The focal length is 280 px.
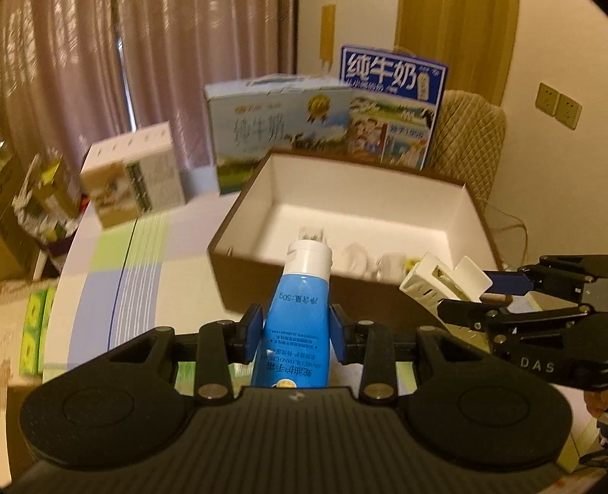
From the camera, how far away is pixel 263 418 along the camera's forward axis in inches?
2.07

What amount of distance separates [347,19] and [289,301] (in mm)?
902

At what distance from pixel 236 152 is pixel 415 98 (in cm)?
38.9

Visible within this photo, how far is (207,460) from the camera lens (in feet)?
0.130

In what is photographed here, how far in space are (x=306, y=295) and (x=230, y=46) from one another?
1329 millimetres

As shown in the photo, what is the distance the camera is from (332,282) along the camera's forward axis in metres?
0.272

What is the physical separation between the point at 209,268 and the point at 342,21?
0.835 metres

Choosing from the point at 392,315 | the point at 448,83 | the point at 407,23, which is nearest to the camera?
the point at 392,315

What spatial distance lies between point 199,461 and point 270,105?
0.508 m

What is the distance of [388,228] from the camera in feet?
1.634

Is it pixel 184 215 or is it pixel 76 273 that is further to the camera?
pixel 184 215

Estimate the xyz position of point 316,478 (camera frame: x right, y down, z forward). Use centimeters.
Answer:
(0.3, 4.1, 3.7)

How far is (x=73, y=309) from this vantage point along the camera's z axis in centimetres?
33.8

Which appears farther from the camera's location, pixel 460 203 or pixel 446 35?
pixel 446 35

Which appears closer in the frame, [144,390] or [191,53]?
[144,390]

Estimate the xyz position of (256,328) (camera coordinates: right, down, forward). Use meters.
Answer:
(-0.019, 0.037, 0.121)

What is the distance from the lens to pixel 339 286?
27.6cm

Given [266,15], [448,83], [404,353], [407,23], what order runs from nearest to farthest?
[404,353] < [407,23] < [448,83] < [266,15]

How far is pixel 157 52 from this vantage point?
36.81 inches

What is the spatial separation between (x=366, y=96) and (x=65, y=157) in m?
1.477

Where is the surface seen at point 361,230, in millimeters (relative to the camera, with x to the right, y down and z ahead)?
(111, -26, 493)

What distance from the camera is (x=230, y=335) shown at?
0.330 ft

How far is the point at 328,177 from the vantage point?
0.471 meters
